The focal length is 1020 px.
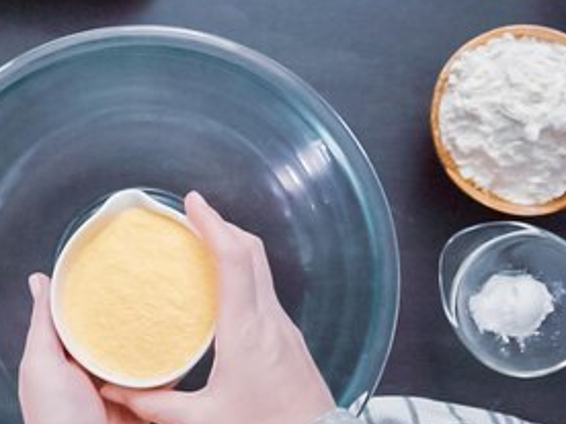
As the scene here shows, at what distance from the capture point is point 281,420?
0.70 m

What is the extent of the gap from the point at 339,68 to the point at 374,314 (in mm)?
217

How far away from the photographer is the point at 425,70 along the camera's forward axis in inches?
35.4

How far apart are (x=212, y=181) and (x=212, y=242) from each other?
0.40 ft

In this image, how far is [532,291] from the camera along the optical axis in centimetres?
88

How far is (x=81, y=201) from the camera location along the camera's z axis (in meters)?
0.82

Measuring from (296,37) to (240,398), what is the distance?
13.1 inches

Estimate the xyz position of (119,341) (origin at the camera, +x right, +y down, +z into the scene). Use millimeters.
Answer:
(-114, 91, 706)

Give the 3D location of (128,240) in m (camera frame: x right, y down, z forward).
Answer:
(-0.11, 0.02, 0.72)

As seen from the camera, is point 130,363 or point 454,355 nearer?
point 130,363

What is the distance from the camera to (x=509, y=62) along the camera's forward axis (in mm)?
843

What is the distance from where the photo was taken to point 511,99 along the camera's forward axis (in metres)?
0.83

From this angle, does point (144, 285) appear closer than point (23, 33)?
Yes

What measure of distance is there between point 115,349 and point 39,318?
60mm

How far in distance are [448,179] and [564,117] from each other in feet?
0.38

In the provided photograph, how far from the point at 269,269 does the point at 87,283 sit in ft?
0.47

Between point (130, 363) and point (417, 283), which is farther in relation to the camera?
point (417, 283)

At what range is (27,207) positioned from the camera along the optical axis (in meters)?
0.81

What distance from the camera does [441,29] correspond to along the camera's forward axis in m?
0.90

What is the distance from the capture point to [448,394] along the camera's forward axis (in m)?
0.88

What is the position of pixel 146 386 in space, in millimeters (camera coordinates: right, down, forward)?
(-95, 122, 702)
